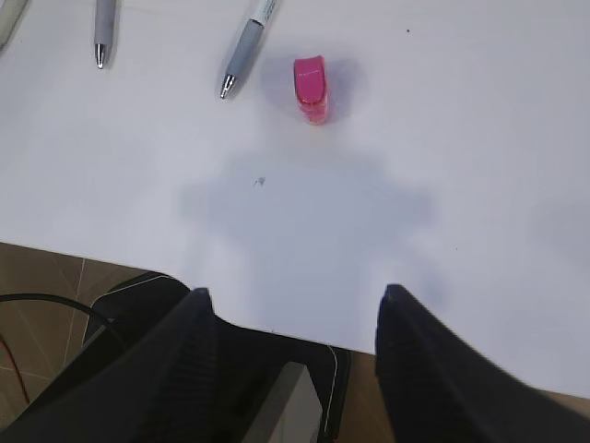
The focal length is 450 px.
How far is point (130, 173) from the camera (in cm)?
32.0
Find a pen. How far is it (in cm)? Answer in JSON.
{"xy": [251, 36], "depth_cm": 30.6}
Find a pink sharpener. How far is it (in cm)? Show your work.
Position in the image: (308, 69)
Opposite edges: (308, 58), (314, 123)
Size in pixels = √((314 − 308)² + (123 − 58)²) = 65 px
Real size ≈ 4.1 cm
Distance = focal length × real size ÷ size in pixels = 450 × 4.1 ÷ 65 = 28.4 cm
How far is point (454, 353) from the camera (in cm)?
8.4
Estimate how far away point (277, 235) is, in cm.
30.1
